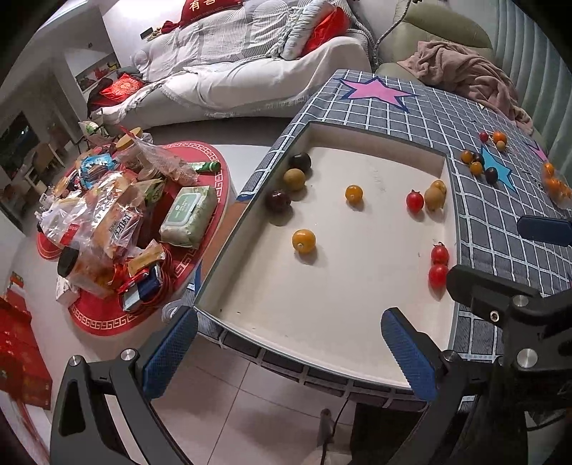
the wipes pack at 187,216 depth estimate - 444 millimeters
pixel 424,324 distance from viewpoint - 164 millimeters
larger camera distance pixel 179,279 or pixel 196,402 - pixel 196,402
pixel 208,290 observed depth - 179 millimeters
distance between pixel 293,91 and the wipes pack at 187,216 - 872 millimeters
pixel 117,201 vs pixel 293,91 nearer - pixel 117,201
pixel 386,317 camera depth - 101 millimeters
